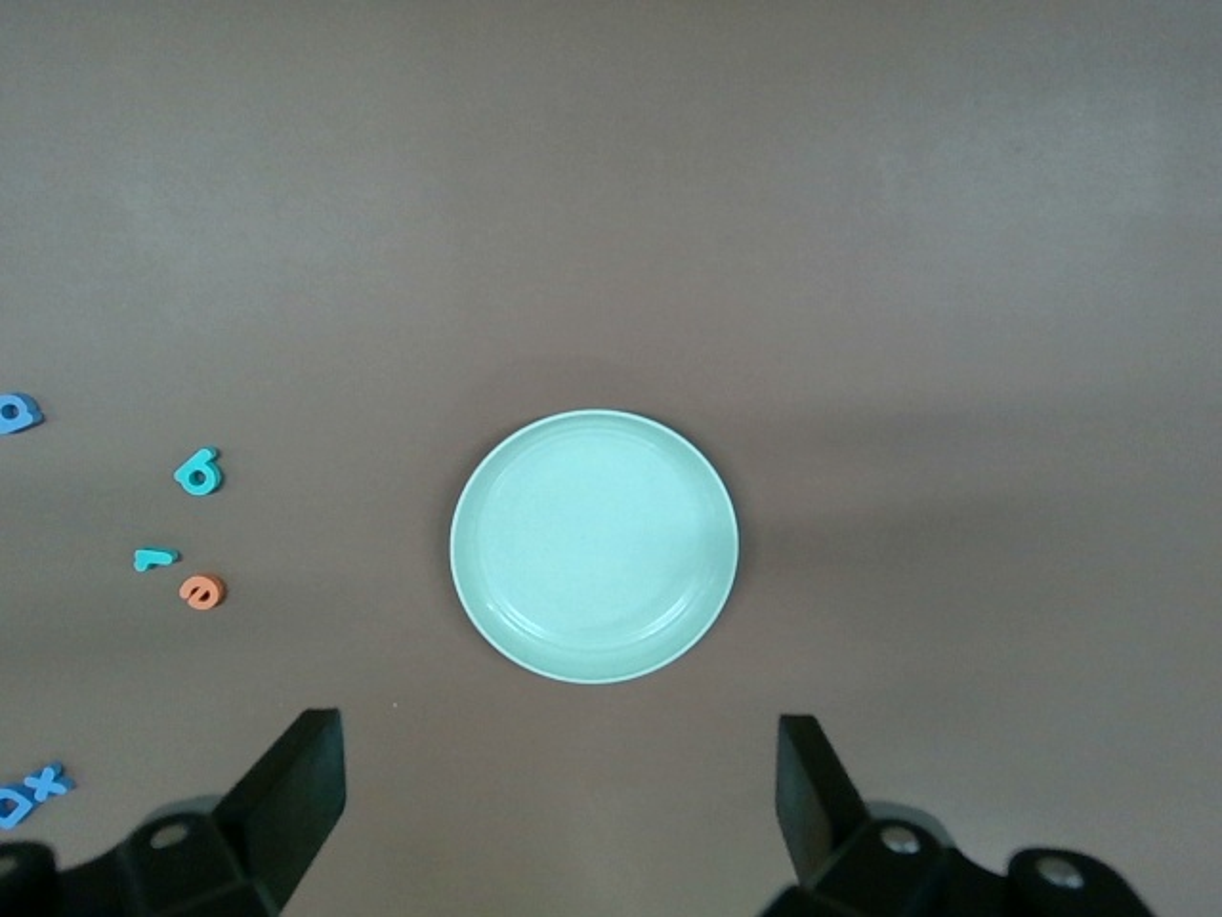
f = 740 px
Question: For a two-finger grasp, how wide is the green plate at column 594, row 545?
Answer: ~20 centimeters

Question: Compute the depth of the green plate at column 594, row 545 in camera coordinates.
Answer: ~53 centimeters

